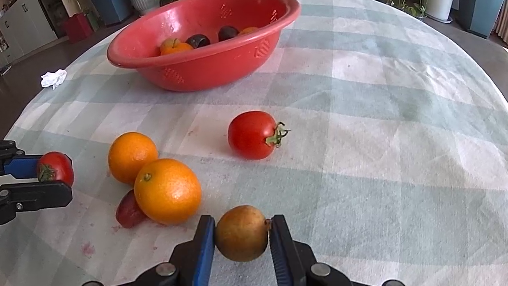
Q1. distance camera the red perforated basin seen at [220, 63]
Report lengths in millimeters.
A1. 183 mm

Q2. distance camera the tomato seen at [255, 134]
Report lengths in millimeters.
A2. 153 mm

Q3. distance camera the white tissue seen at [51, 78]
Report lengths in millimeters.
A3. 311 mm

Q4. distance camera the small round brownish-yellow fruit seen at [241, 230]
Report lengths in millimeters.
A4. 110 mm

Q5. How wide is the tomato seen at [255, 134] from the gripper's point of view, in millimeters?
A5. 32 mm

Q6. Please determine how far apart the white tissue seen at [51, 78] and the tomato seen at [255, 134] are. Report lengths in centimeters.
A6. 37.5 cm

